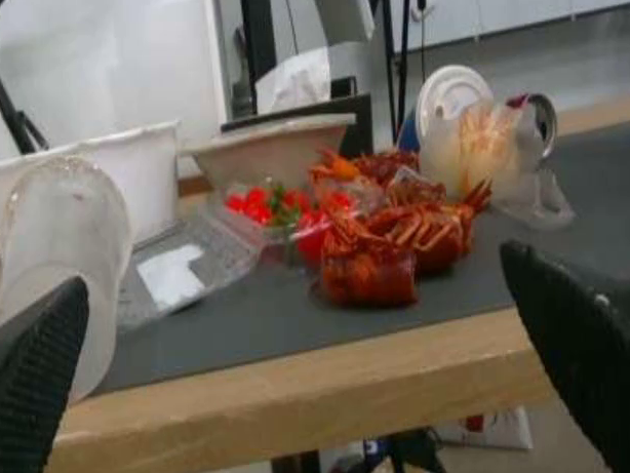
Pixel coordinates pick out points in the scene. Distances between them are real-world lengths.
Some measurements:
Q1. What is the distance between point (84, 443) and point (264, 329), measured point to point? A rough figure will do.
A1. I'd say 4 in.

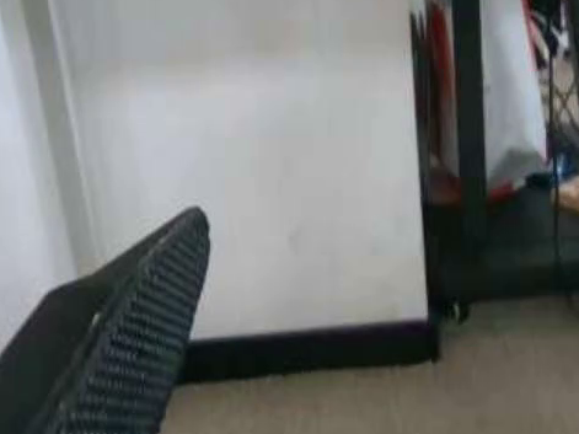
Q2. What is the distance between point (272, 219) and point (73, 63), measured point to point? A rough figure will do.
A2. I'd say 12 in.

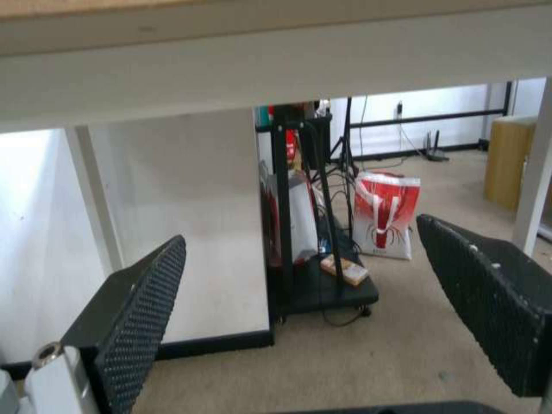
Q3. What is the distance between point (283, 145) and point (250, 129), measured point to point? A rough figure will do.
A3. I'd say 7 in.

